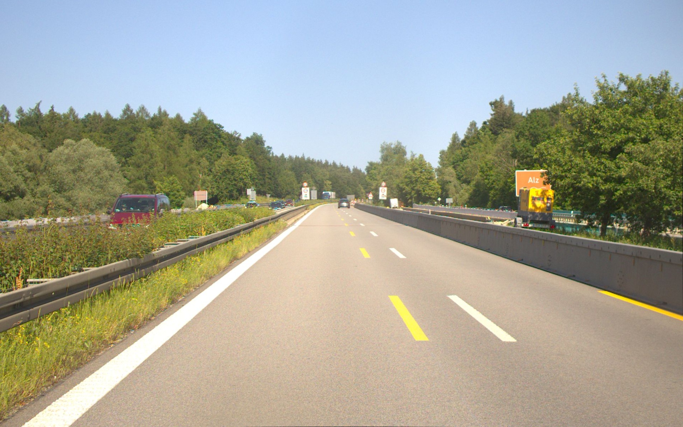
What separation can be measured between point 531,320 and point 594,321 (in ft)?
2.50

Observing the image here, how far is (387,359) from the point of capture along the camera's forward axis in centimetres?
1147

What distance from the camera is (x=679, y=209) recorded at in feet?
131

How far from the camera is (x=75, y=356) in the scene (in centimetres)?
1088

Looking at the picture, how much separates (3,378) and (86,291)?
4.11 m

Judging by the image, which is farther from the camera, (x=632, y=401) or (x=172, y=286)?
(x=172, y=286)

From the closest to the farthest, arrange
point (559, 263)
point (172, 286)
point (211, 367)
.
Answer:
point (211, 367) < point (172, 286) < point (559, 263)

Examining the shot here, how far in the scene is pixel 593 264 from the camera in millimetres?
22015

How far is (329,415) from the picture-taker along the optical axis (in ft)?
28.1

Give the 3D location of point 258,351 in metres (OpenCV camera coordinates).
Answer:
(-0.80, 1.39, 12.02)

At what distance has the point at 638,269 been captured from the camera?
18.9 m

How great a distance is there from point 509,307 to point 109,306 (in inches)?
239

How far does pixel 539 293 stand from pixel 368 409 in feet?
35.6

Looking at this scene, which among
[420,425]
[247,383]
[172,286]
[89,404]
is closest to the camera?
[420,425]

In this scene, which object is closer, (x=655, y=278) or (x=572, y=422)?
(x=572, y=422)

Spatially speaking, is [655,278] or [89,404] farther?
[655,278]

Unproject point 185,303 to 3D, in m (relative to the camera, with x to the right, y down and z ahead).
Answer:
(-2.17, 1.33, 17.20)

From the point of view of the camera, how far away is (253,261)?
28.2 metres

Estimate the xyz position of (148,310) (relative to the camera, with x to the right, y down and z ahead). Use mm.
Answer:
(-2212, 1160, 14104)

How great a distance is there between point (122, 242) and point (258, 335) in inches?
137

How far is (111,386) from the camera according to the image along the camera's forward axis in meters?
9.77

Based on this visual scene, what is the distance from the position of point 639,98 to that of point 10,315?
3841 centimetres

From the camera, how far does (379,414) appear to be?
861 centimetres
